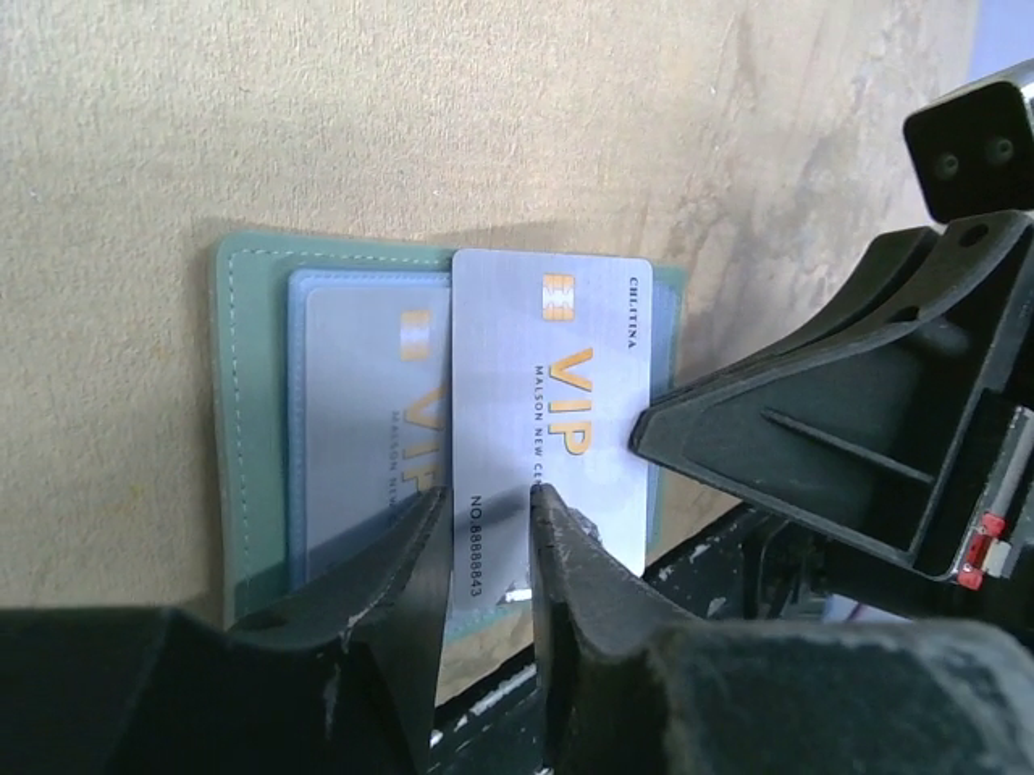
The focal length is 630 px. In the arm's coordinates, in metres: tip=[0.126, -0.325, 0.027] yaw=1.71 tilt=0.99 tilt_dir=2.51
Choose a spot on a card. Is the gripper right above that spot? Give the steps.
Card: pixel (551, 330)
Where the gripper would land: (478, 494)
Offset right in the picture ≈ 0.020 m
Offset up in the picture ≈ 0.038 m
Picture right, in the arm's axes = (cos(yaw), sin(yaw)) = (cos(1.71), sin(1.71)) = (-0.139, 0.990)
Picture up, in the arm's axes = (-sin(yaw), cos(yaw)) = (-0.990, -0.139)
Move = offset right * picture right + offset up * picture up = 0.020 * (-0.139, 0.990) + 0.038 * (-0.990, -0.139) = (-0.040, 0.015) m
Target = tip + move = (0.126, -0.325) + (-0.040, 0.015) = (0.086, -0.310) m
Length of the move = sqrt((-0.040)^2 + 0.015^2) = 0.043 m
Lined up (within 0.02 m)? 0.043 >= 0.02, so no
